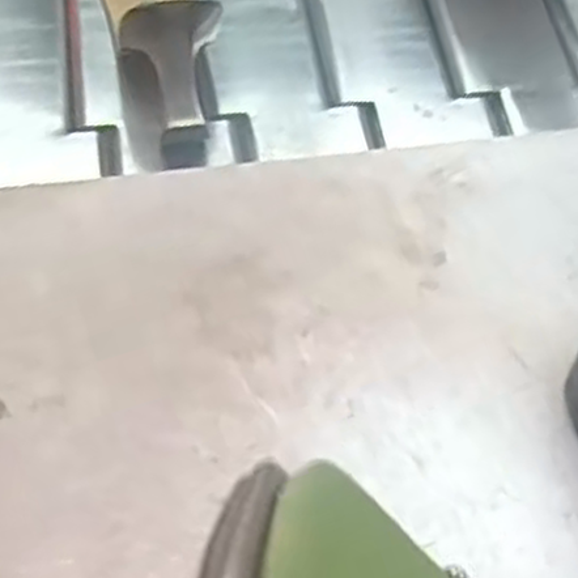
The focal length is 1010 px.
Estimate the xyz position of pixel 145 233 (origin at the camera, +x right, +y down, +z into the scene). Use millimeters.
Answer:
(-56, -22, 390)

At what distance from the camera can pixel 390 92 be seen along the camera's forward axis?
0.52m

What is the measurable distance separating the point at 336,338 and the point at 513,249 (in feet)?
0.27

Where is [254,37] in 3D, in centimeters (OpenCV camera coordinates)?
(-1.8, -13.0, 53.0)

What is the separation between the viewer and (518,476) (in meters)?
0.35

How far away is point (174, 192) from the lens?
40.0 cm

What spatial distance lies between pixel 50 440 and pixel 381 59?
0.28m

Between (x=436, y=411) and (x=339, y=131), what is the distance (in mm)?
184

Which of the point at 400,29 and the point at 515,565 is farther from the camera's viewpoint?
the point at 400,29

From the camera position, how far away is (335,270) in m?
0.39

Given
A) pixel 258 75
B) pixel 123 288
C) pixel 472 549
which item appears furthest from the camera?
pixel 258 75

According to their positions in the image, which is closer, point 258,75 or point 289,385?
point 289,385

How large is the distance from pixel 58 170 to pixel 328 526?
32.3 centimetres

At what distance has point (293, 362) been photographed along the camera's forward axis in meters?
0.37

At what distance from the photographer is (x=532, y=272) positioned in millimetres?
400

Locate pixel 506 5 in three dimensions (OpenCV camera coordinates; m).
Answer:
(0.124, -0.162, 0.607)

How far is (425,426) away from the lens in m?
0.36

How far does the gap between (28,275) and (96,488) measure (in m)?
0.09

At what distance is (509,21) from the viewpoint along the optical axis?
0.61m

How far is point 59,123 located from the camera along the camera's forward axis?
1.617 ft

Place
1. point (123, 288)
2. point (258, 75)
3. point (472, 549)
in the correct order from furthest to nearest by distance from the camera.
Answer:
point (258, 75) > point (123, 288) > point (472, 549)

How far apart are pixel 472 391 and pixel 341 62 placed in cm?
22.5

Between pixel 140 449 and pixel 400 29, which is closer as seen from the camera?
pixel 140 449
